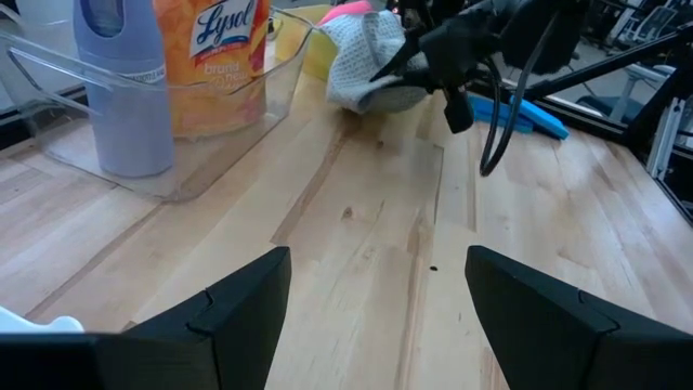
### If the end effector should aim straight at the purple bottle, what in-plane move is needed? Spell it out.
Sixteen centimetres left / eight centimetres up.

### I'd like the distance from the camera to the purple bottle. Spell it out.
Twenty-two centimetres.

